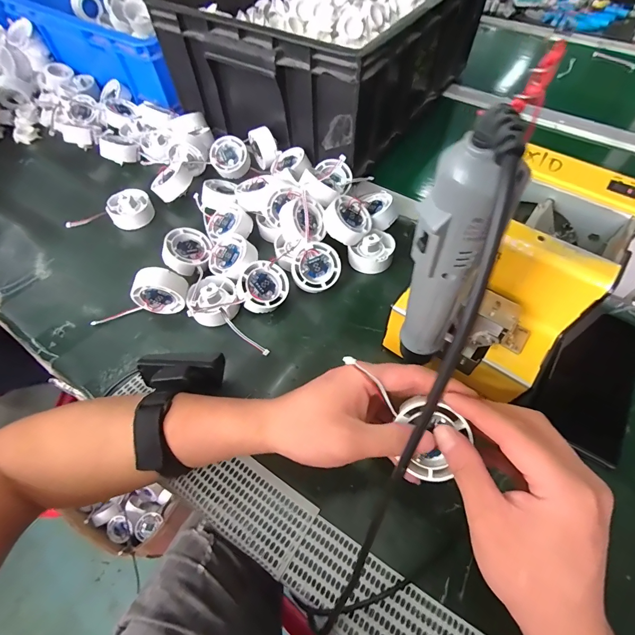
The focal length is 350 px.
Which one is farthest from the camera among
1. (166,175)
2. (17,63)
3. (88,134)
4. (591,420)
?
(17,63)

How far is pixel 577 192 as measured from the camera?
0.285m

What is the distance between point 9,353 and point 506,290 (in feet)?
2.870

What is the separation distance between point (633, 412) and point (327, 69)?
472 mm

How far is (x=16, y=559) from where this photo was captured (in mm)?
843

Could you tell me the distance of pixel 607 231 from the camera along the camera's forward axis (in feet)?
0.934

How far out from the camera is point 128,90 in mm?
612

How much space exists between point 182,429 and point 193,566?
11.91 inches

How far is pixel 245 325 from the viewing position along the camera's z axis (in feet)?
1.304

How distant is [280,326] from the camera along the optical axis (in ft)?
1.284

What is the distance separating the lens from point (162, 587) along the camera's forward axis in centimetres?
42.7

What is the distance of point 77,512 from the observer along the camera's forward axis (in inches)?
28.65

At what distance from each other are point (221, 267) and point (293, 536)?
281 millimetres

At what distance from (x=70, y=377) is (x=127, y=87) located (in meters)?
0.530

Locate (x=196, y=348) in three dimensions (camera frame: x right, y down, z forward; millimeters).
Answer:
(-134, 34, 388)

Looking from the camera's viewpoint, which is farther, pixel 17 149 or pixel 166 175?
pixel 17 149

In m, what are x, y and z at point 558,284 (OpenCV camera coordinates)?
(0.174, -0.024, 0.253)

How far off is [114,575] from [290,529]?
36.28 inches

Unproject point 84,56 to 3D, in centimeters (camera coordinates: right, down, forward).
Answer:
(-45.1, -50.5, 67.9)

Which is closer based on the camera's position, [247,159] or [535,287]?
[535,287]

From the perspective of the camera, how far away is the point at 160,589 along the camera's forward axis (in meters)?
0.426

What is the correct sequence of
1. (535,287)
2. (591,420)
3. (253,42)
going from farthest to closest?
(253,42) > (591,420) > (535,287)

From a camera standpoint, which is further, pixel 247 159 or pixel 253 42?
pixel 247 159
